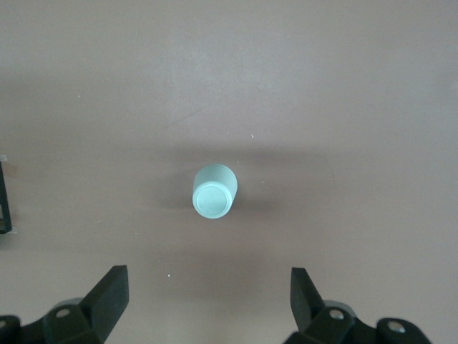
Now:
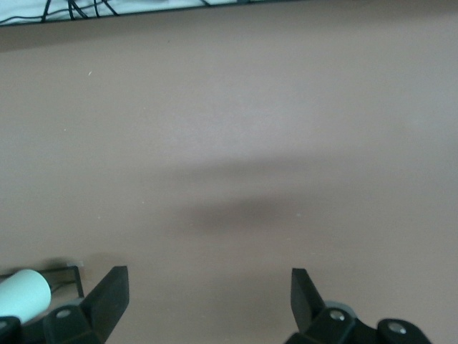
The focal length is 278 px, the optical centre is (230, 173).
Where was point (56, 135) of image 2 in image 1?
out of view
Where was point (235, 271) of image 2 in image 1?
[175, 189]
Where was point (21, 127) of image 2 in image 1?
out of view
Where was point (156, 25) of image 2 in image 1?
out of view
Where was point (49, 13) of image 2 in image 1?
out of view
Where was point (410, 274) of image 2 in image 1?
[361, 219]
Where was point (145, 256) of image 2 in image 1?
[77, 160]
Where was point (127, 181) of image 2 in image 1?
[61, 69]
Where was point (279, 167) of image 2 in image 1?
[237, 77]
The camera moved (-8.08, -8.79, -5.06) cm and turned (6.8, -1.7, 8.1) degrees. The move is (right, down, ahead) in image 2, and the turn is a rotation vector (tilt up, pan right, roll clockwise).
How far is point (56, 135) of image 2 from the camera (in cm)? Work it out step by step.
Same point in image 1: out of view, so can't triangulate
Estimated depth ~ 50.0 cm
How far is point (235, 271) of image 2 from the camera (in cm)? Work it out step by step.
Same point in image 1: (175, 189)
Lens distortion: small
With the camera's turn undone = (175, 189) rotated by (-6.8, 1.7, -8.1) degrees = (188, 229)
Parallax in x = 188 - 235 = -47 px
Pixels from centre = 188 - 230 = -42 px
Depth = (focal length * move right - pixels from centre * move ahead) / parallax = (278 * (-8.08) - (-42) * (-5.06)) / (-47) = (-2246.24 - 212.52) / (-47) = -2458.76 / (-47) = 52.3 cm
